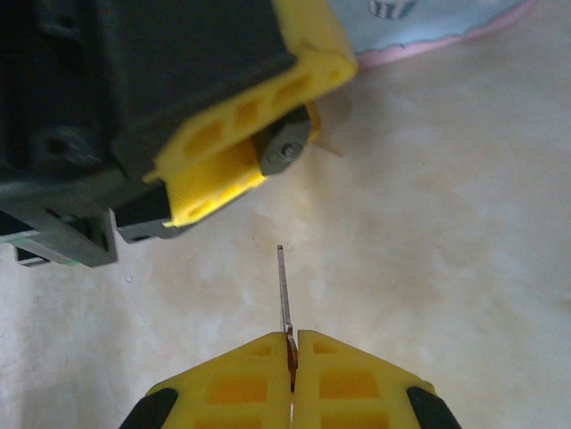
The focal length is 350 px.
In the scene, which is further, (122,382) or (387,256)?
(122,382)

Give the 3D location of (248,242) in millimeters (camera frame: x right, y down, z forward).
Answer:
(-16, 10, 149)

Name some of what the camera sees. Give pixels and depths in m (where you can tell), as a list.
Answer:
- little dark padlock (285, 150): 0.102 m
- thin key (283, 286)

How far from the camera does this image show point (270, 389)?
2.52 inches

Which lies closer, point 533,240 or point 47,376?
point 533,240

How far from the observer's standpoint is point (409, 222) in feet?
0.369

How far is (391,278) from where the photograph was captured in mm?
111

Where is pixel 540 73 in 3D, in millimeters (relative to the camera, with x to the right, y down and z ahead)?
(74, -42, 101)

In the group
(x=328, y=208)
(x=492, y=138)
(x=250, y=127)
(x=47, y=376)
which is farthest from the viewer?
(x=47, y=376)

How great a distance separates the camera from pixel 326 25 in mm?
79

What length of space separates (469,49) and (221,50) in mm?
94

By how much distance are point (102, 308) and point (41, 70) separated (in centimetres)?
16.9

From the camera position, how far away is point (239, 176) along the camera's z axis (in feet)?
0.365

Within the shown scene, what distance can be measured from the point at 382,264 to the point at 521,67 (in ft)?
0.239

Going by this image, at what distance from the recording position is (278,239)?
0.459 feet

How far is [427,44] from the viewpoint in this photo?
12.2 centimetres

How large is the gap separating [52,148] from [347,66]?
6.8 cm

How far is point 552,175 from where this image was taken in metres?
0.093
